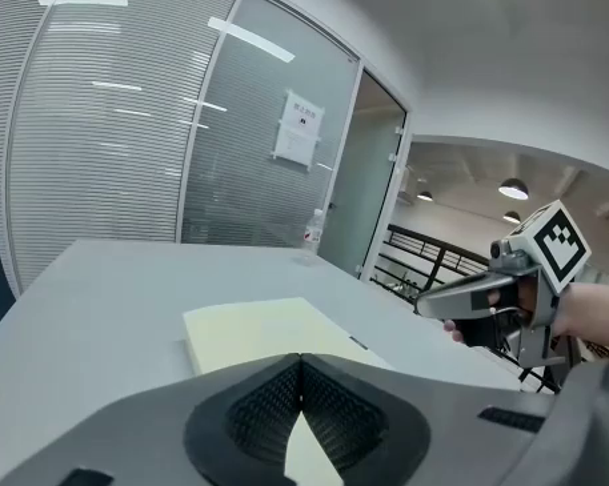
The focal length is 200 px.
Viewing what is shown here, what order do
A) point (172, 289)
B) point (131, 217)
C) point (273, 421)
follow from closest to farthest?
point (273, 421)
point (172, 289)
point (131, 217)

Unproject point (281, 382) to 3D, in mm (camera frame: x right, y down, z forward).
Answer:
(-10, 63, 79)

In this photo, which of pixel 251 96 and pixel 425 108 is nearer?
pixel 251 96

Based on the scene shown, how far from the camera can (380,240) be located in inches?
88.20

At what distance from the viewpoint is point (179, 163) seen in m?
0.984

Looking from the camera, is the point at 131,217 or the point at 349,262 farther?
the point at 349,262

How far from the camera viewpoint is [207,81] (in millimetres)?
911

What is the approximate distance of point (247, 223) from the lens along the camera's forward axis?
1.354 meters

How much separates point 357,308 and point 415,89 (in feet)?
8.798

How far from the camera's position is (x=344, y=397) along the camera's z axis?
0.065m

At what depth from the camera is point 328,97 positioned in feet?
4.524

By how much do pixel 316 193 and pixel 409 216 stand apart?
11.190 ft

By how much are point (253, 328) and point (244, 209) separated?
1.140m

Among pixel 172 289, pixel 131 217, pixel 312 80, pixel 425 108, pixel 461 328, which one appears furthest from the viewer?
pixel 425 108

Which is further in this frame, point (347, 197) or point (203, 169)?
point (347, 197)

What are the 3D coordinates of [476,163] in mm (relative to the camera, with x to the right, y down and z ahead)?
(2739, -1321, 2562)

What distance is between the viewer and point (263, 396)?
0.217 ft

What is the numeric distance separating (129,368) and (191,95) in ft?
4.201

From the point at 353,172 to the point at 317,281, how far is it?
188.6cm

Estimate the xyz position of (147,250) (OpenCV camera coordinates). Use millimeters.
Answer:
(-507, 19, 550)

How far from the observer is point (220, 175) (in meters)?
1.149

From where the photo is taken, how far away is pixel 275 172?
4.438 feet

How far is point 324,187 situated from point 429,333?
1.365m
